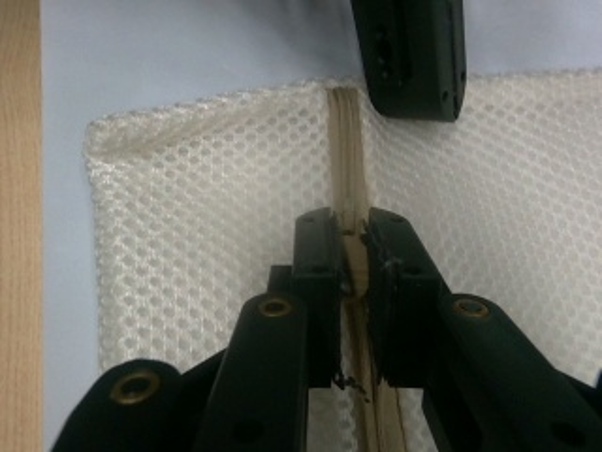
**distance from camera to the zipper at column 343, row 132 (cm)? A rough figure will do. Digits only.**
13

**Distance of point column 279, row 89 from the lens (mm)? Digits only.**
128

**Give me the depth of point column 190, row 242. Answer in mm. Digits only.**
117

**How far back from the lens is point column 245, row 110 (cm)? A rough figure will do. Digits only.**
12

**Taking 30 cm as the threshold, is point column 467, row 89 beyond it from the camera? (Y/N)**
N

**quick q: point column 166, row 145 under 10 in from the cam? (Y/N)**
Y

